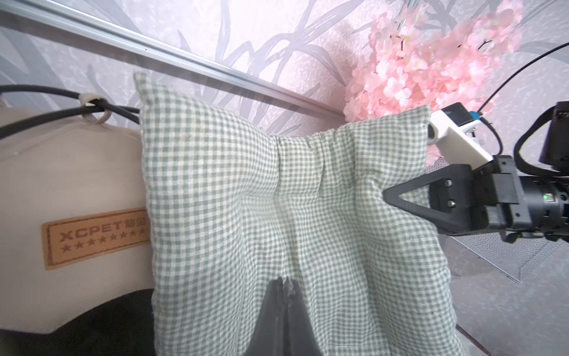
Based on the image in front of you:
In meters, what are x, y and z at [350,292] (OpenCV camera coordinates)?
(0.083, 0.133, 0.245)

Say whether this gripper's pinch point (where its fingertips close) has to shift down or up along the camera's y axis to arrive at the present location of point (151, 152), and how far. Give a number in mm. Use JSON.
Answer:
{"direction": "up", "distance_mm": 66}

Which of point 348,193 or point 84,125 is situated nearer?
point 84,125

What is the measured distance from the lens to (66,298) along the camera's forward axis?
5.66 inches

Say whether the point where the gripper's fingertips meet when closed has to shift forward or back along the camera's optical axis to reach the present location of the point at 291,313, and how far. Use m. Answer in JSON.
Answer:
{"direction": "back", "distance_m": 0.024}

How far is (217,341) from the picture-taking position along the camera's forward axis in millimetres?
160

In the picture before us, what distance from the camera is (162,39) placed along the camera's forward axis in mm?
374

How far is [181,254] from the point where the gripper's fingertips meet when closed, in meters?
0.088

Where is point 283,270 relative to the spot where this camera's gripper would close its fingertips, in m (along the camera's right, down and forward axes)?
(0.000, 0.046, 0.124)

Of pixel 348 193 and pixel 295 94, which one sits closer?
pixel 348 193

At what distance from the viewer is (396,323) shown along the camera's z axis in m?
0.227

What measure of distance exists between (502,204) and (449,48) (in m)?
0.406

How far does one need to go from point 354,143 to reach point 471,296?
2.347 feet

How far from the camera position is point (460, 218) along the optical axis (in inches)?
7.89

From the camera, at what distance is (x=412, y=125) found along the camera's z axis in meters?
0.226

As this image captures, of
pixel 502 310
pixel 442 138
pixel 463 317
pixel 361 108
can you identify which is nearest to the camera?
pixel 442 138

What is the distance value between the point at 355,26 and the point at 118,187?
751 millimetres

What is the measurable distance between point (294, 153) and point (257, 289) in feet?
0.470

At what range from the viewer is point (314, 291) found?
9.11 inches

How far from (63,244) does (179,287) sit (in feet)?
0.281

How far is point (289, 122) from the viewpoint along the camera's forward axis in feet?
2.163

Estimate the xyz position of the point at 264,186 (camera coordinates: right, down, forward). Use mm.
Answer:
(-21, 10, 221)

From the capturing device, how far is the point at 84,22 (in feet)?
0.955

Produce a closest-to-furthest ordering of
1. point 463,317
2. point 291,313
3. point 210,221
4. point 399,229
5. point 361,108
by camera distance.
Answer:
point 291,313 → point 210,221 → point 399,229 → point 361,108 → point 463,317

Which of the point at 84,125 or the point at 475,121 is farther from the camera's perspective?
the point at 475,121

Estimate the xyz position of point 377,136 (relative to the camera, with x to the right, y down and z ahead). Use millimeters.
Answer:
(115, -46, 242)

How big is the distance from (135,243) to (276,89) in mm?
460
